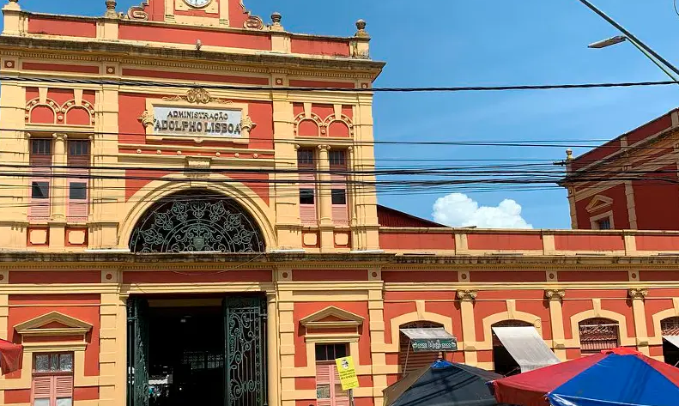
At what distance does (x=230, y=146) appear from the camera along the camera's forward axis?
843 inches

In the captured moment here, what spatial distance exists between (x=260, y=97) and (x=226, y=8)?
9.15 ft

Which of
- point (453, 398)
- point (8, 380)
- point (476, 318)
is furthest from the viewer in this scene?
point (476, 318)

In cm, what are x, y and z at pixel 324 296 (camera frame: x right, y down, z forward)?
(-42, 252, 2151)

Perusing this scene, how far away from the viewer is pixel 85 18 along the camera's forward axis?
2074 cm

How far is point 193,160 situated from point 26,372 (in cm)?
667

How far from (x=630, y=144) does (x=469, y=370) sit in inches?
866

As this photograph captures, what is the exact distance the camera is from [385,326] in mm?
22185

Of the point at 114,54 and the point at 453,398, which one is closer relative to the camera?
the point at 453,398

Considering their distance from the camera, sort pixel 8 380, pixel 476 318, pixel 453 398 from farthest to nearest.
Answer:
1. pixel 476 318
2. pixel 8 380
3. pixel 453 398

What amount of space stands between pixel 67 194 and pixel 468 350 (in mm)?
11779

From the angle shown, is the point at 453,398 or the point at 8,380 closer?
the point at 453,398

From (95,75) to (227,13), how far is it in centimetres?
415

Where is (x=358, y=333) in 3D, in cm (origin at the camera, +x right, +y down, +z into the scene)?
(50, 352, 2166)

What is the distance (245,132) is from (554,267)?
10.1m

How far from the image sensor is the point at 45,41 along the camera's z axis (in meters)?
19.9

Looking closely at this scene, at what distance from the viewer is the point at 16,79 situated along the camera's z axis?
1199 centimetres

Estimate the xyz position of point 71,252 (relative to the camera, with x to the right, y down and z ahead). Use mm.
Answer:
(-6634, 1235, 19448)

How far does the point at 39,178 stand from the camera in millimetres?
19930

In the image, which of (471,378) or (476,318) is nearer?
(471,378)

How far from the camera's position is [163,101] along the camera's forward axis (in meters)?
21.1

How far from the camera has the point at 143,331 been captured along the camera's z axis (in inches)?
816

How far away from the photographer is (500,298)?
23522 mm
